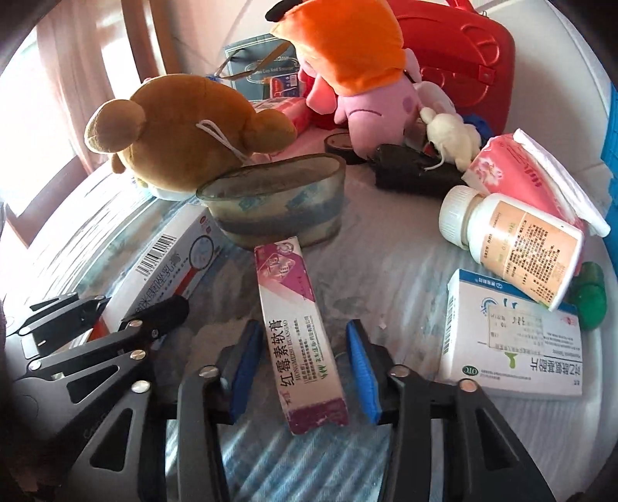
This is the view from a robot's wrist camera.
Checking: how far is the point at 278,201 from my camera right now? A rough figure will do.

14 cm or so.

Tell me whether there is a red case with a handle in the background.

Yes, there is.

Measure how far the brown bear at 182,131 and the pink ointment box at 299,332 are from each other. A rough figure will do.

~13 cm

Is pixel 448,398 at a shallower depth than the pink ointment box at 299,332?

yes

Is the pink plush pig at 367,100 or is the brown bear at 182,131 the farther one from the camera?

Probably the pink plush pig.

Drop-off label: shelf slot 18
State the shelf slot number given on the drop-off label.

The drop-off label gives shelf slot 18.

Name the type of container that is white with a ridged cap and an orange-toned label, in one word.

Bottle

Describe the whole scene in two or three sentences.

Black gripper fingers with blue pads reach toward a narrow white and magenta box standing on a cluttered, shiny surface. Other boxes, a white bottle and a shallow bowl-like container sit around it. Plush toys and a red case are at the back, with a curtained window on the left.

